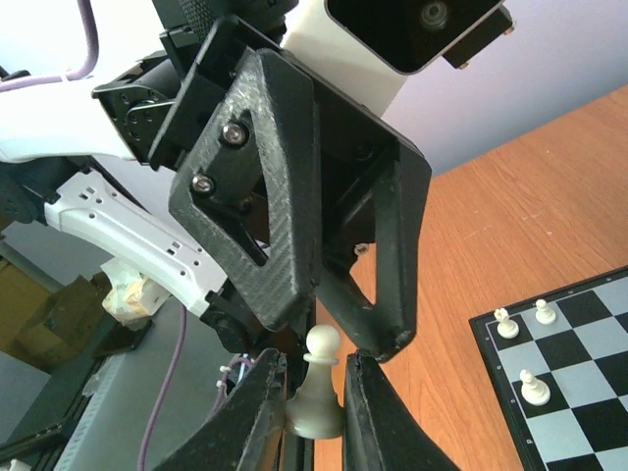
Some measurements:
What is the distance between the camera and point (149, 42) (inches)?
22.2 in.
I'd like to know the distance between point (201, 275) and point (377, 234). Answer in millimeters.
330 mm.
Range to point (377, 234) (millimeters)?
125 mm.
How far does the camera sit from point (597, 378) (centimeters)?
28.8 cm.
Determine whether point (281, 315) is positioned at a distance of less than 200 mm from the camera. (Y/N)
Y.
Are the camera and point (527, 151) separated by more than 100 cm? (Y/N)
N.
